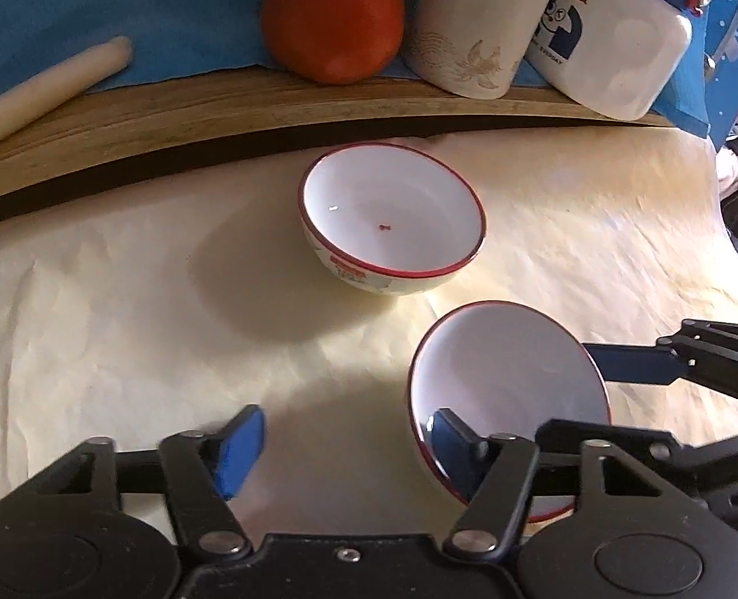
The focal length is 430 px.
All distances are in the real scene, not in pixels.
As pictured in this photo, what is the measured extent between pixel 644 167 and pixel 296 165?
0.911ft

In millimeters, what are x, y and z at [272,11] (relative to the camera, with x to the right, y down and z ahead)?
(-43, -133, 163)

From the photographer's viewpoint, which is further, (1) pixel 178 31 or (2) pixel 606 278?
(2) pixel 606 278

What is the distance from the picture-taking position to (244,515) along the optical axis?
0.140 m

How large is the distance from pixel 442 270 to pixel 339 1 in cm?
12.8

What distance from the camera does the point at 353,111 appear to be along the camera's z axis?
0.644ft

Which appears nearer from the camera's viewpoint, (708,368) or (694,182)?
(708,368)

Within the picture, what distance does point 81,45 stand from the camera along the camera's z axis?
15.7 centimetres

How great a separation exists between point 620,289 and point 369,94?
0.632 ft

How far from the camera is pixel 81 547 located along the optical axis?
0.047m

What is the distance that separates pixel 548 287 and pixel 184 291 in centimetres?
19.3

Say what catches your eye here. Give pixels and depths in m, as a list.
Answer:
- cream canister (482, 10): 0.170 m
- wooden ledge (229, 108): 0.173 m

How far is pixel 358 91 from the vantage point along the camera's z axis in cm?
19.5

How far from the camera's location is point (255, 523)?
13.9 cm

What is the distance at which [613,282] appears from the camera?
24.7cm

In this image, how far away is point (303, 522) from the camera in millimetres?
143

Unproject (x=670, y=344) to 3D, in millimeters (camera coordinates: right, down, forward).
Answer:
(149, 20, 174)

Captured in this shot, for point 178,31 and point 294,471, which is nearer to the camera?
point 294,471
